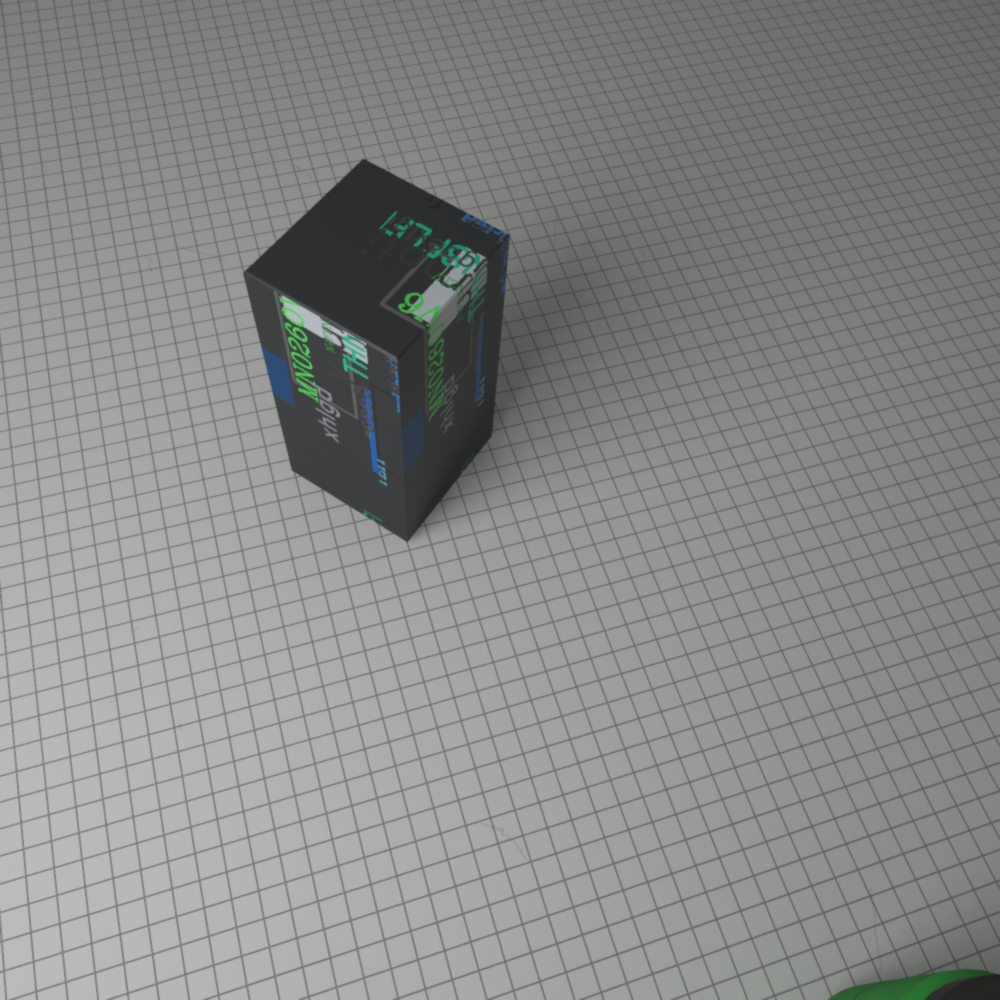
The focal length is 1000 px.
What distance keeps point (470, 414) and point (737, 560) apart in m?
0.138

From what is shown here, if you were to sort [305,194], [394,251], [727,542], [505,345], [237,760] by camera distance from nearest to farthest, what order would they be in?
1. [394,251]
2. [237,760]
3. [727,542]
4. [505,345]
5. [305,194]

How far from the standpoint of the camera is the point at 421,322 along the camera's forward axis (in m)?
0.337

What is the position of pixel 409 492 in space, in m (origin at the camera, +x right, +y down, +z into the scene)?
(-0.037, -0.003, 0.412)

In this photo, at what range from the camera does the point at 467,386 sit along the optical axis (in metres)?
0.406

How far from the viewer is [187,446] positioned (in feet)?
1.525

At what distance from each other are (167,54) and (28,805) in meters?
0.436

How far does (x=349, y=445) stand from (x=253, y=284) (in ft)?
0.266

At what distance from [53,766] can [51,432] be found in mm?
158

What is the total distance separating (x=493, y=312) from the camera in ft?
1.269

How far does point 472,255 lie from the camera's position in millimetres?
353

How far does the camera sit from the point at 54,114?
0.565 metres

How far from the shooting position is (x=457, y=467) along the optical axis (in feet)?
1.487

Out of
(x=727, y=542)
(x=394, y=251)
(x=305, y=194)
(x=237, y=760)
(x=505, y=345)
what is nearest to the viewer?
(x=394, y=251)

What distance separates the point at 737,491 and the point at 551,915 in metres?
0.207

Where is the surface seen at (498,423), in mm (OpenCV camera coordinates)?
(-1, -37, 481)

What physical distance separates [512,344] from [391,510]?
12.4cm

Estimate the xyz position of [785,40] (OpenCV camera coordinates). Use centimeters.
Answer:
(18.1, -29.1, 63.3)

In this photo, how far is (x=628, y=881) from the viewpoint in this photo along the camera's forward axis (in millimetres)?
383

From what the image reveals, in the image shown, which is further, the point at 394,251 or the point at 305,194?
the point at 305,194

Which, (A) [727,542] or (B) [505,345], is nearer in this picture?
(A) [727,542]

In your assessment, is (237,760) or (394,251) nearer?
(394,251)

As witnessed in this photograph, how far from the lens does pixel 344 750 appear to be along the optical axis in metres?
0.401
